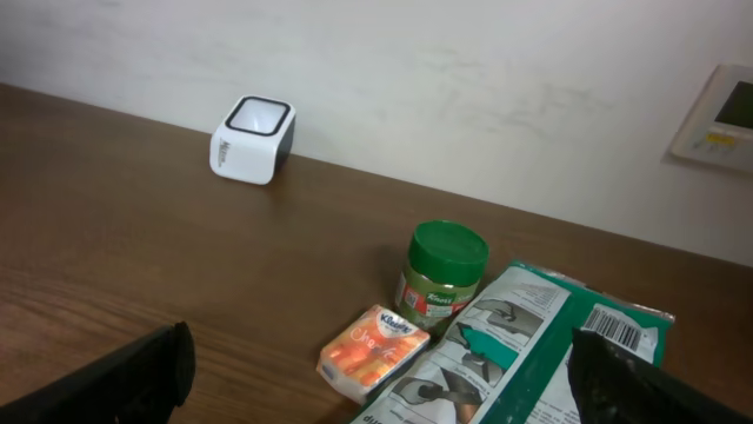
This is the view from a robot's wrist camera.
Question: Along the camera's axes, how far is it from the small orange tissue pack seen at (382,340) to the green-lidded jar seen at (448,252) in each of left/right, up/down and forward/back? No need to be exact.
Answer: Right by 5 centimeters, up by 7 centimeters and forward by 2 centimeters.

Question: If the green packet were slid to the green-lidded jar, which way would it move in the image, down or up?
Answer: Up.

